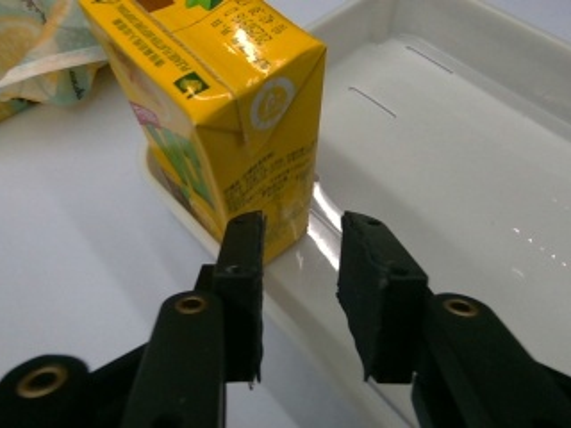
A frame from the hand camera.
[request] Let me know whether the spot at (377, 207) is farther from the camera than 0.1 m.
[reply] yes
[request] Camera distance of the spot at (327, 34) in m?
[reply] about 0.226 m
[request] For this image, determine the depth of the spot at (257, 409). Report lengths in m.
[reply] about 0.156 m
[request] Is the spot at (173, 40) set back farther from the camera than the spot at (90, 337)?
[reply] no
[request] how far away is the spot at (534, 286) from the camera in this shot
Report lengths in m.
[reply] about 0.180 m
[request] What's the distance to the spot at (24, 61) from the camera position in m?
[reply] about 0.180 m
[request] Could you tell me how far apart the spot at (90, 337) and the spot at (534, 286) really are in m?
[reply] about 0.201 m
